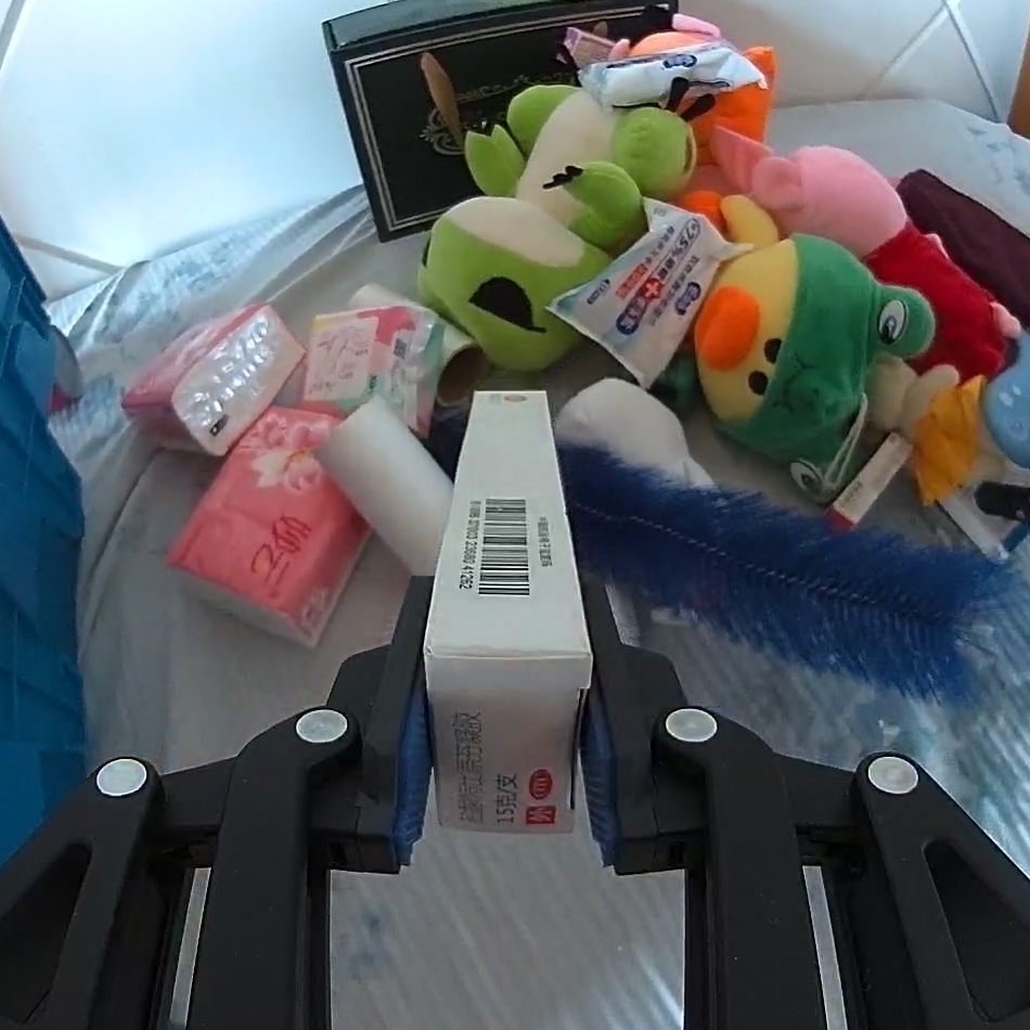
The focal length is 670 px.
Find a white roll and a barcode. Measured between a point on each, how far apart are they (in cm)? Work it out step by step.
White roll: pixel (372, 458), depth ≈ 31.8 cm
Barcode: pixel (505, 565), depth ≈ 11.1 cm
Offset across the image ≈ 6.5 cm
Depth offset = 31.8 − 11.1 = 20.7 cm
Total distance = √(offset across the image² + depth offset²) = √(6.5² + 20.7²) = 21.7 cm
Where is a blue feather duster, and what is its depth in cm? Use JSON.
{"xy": [873, 604], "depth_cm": 24.0}
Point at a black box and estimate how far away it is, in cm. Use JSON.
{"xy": [493, 41], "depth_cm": 45.1}
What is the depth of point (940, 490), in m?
0.325
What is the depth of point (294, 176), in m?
0.620
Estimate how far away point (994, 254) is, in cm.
38.6
